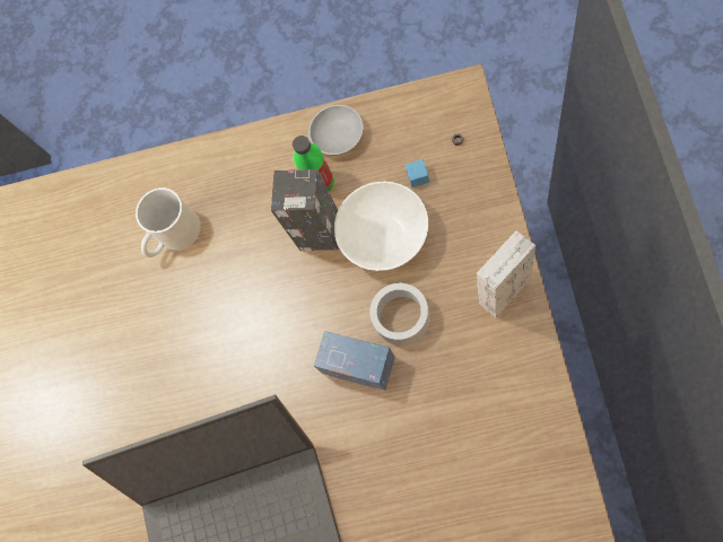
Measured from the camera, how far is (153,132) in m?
2.563

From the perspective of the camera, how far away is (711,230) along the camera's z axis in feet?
7.109

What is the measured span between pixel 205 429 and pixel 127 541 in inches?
12.25

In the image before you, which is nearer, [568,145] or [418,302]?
[418,302]

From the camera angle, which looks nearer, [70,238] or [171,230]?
[171,230]

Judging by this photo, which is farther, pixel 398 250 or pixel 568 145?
pixel 568 145

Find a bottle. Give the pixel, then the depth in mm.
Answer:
(312,159), 1354 mm

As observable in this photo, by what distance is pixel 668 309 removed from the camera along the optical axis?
128.2cm

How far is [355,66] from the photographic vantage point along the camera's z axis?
2.514 metres

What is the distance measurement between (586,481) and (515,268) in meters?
0.365

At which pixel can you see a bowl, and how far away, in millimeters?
[381, 226], 1429 millimeters

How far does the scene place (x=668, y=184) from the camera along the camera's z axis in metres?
1.132

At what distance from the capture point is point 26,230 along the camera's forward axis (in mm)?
1554

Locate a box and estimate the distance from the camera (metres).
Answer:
(355,360), 1.286 metres

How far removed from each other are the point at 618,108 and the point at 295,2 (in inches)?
63.31

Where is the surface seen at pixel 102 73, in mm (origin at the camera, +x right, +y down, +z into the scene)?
(-885, -673, 2668)

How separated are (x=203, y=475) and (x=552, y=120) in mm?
1555

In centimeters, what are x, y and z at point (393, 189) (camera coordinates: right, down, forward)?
(5.8, -14.7, 140.6)

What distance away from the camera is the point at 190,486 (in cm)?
132.0

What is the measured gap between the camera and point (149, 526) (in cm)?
132.4
